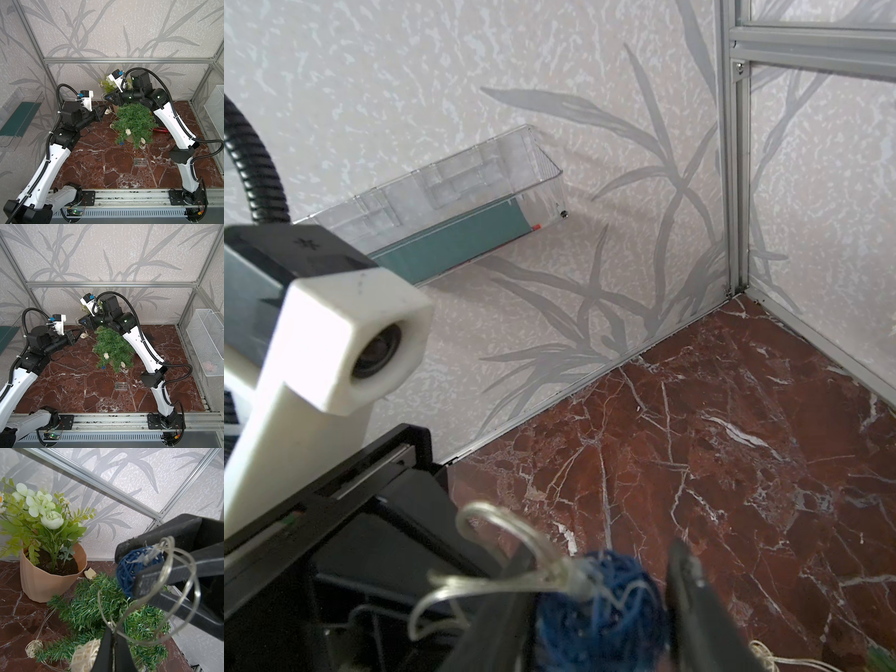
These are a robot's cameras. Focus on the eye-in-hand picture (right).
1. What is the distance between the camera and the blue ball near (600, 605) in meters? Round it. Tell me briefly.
Somewhere near 0.08 m.
